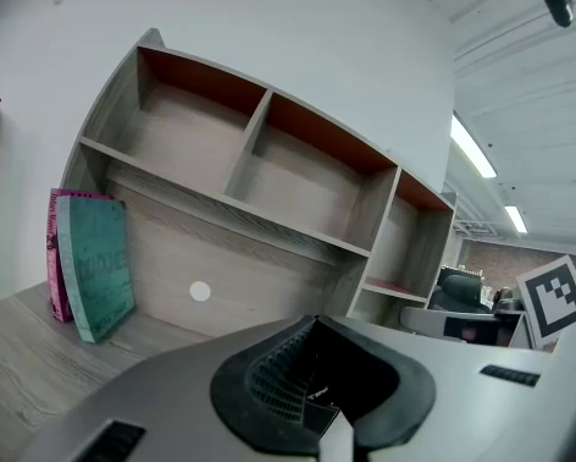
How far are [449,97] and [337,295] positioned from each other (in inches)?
39.53

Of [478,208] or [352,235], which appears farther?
[478,208]

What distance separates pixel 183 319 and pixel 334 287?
38.6 cm

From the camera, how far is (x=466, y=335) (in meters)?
0.107

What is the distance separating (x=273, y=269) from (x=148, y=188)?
13.60 inches

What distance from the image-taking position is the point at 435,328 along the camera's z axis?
13.4cm

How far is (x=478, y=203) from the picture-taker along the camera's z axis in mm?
2453

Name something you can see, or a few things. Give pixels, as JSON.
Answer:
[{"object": "teal book", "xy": [95, 267]}]

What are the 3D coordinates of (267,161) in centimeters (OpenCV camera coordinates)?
(-5.0, -16.3, 42.3)

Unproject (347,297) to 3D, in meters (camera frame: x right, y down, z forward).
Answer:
(0.125, 0.145, 0.371)

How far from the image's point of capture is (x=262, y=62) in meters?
0.391

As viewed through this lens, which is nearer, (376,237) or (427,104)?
(376,237)

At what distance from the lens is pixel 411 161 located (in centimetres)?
50.9

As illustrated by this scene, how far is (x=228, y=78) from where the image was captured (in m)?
0.281

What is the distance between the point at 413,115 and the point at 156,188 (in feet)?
2.640

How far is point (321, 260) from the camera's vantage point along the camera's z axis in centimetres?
46.3

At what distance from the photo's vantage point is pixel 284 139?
42.5 centimetres

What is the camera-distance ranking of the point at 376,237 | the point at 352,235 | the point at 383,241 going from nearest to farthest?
the point at 376,237
the point at 352,235
the point at 383,241
